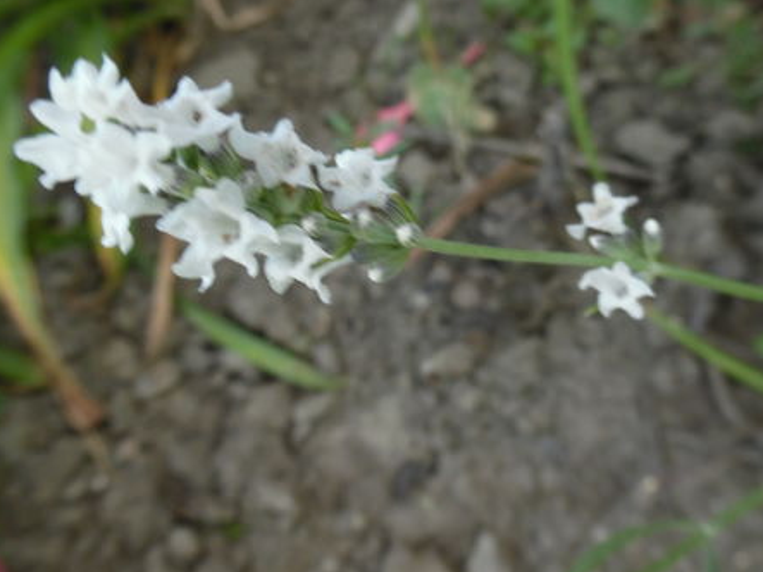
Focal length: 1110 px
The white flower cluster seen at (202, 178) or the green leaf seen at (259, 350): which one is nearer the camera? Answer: white flower cluster
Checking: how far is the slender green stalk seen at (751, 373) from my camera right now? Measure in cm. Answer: 18.6
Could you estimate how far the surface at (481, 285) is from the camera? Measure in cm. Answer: 20.4
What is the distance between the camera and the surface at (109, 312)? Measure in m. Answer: 0.213
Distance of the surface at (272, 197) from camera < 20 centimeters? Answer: Yes
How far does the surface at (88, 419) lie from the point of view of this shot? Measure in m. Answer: 0.203
